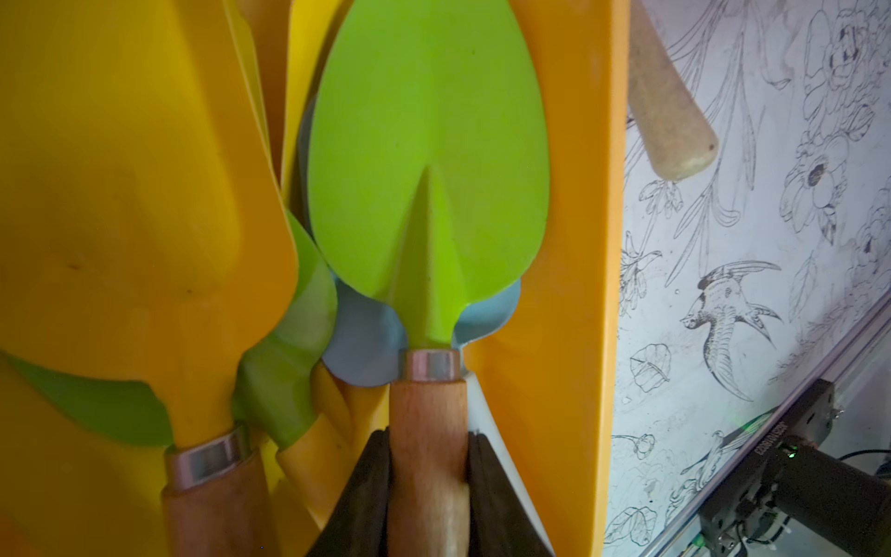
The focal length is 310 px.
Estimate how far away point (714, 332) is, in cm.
23.0
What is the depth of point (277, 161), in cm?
8.3
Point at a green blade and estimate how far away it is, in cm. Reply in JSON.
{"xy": [428, 144], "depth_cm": 8.6}
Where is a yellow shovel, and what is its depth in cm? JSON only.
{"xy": [150, 265], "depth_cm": 7.1}
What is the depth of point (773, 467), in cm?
28.3
